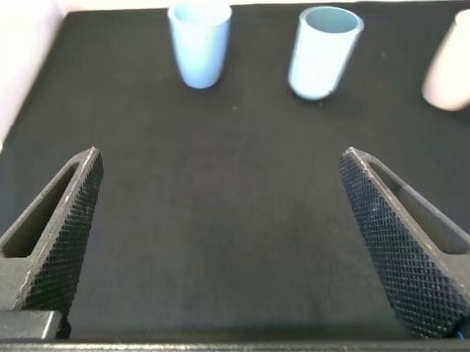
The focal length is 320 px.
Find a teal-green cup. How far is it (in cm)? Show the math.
Pixel: (325, 52)
Opposite edges: (294, 40), (345, 63)
Size in pixels = √((345 − 294)² + (63 − 40)²) = 56 px
Real size ≈ 7.0 cm
Distance from the camera = focal length × real size / size in pixels = 320 × 7.0 / 56 = 40.0 cm
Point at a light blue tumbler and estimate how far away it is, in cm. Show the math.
Pixel: (199, 44)
Opposite edges: (174, 45), (227, 43)
Size in pixels = √((227 − 174)² + (45 − 43)²) = 53 px
Real size ≈ 7.1 cm
Distance from the camera = focal length × real size / size in pixels = 320 × 7.1 / 53 = 42.9 cm
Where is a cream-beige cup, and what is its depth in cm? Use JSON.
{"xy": [466, 59], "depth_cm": 36.3}
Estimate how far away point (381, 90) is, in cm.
45.4
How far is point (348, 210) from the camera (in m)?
0.328
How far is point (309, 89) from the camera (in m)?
0.423
